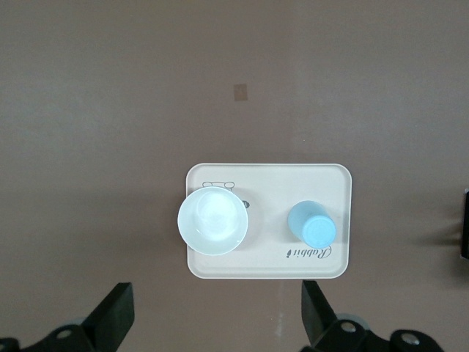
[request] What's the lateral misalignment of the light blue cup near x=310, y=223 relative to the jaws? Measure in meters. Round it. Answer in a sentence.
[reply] The lateral offset of the light blue cup near x=310, y=223 from the gripper fingertips is 0.13 meters right.
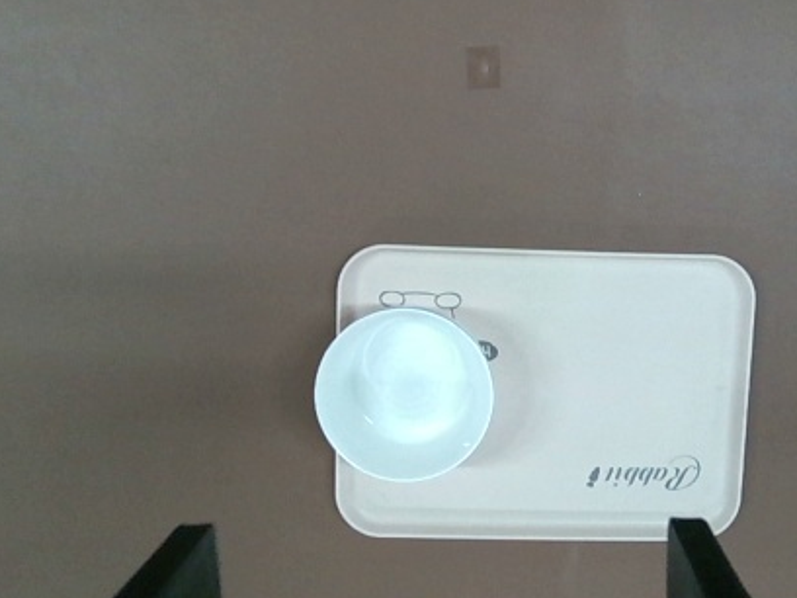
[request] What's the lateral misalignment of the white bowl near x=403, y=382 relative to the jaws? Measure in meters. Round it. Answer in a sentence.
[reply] The lateral offset of the white bowl near x=403, y=382 from the gripper fingertips is 0.06 meters left.
